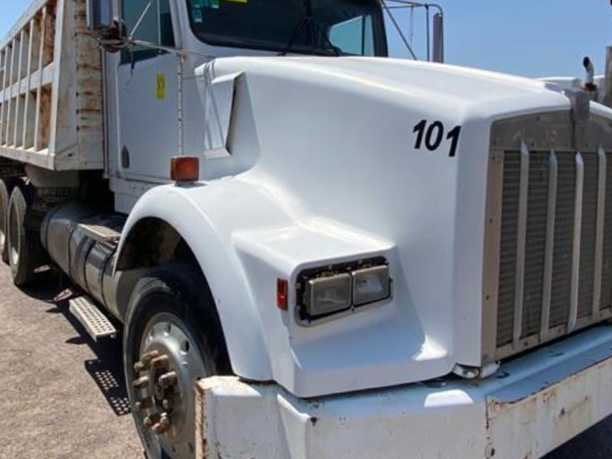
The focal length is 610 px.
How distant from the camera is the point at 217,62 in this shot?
10.5ft

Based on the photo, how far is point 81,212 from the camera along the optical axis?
530 centimetres

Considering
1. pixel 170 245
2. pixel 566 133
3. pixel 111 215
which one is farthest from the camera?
pixel 111 215

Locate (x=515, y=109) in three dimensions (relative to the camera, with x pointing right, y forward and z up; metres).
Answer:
(0.76, 2.16, 0.44)

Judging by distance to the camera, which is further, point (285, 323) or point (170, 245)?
point (170, 245)

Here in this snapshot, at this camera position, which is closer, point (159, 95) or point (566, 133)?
point (566, 133)

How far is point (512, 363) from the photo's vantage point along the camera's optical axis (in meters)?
2.37

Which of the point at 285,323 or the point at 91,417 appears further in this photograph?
the point at 91,417

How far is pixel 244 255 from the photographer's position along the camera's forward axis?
223 cm

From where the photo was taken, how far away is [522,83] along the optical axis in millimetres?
2770

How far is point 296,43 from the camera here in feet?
11.9

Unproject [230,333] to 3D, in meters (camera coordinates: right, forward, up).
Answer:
(-0.27, 2.25, -0.36)

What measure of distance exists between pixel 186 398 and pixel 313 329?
32.7 inches

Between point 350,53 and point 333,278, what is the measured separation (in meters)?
2.32

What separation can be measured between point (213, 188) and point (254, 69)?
0.66 metres

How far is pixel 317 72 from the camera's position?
261cm

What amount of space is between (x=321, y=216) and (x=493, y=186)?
72cm

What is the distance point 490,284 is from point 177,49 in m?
2.04

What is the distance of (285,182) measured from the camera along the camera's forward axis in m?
2.69

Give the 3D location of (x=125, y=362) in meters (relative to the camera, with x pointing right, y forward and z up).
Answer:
(-0.87, 3.03, -0.63)

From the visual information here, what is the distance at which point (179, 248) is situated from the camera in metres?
3.04

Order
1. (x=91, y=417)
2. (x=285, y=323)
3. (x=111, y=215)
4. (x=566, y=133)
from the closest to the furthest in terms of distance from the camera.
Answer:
(x=285, y=323), (x=566, y=133), (x=91, y=417), (x=111, y=215)

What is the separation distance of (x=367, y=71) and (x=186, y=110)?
1.25 m
